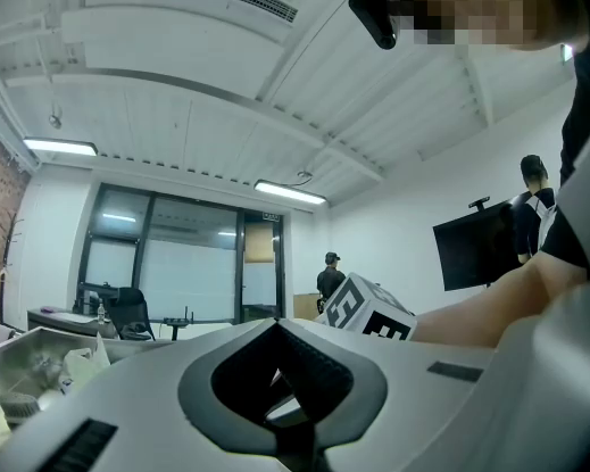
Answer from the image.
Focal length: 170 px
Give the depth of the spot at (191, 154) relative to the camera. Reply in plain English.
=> The distance from the camera to the spot at (191, 154) is 2.11m.
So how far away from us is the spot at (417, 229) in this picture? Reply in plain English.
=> The distance between the lens and the spot at (417, 229) is 2.32m.
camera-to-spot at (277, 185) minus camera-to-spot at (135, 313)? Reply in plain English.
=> With the spot at (135, 313) set to zero depth, the spot at (277, 185) sits at 0.98m.
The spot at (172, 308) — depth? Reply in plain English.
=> The camera depth at the spot at (172, 308) is 2.25m.
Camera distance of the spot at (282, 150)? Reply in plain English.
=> The spot at (282, 150) lies at roughly 2.29m from the camera.
